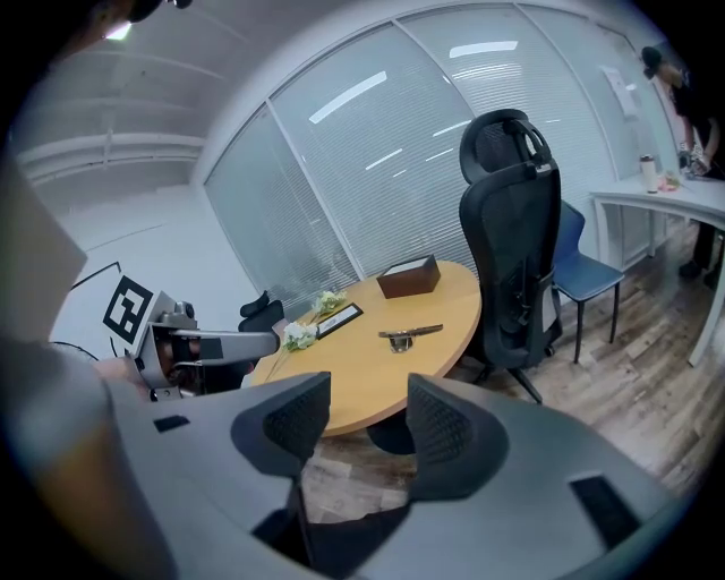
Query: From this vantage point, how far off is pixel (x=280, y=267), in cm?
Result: 138.6 cm
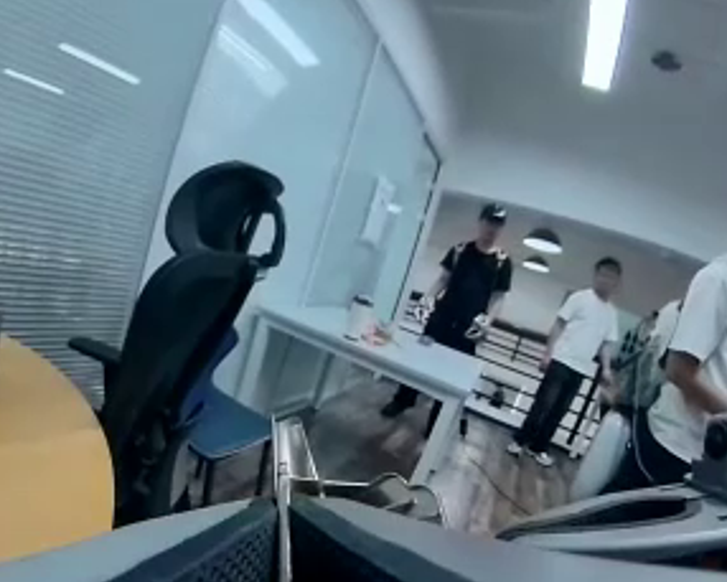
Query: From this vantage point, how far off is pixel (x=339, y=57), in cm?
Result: 175.5 cm
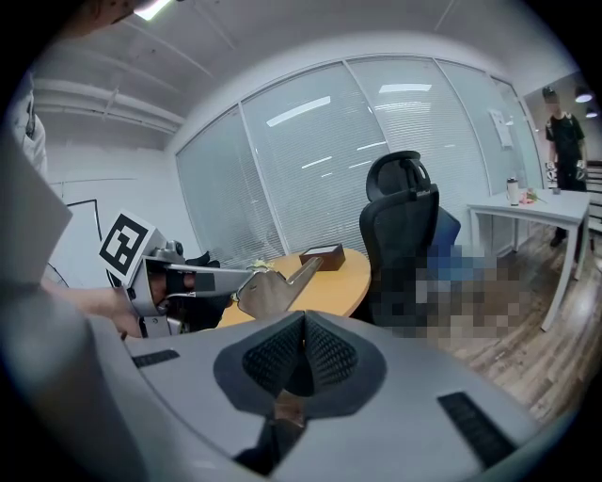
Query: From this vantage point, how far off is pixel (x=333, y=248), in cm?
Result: 68.6 cm
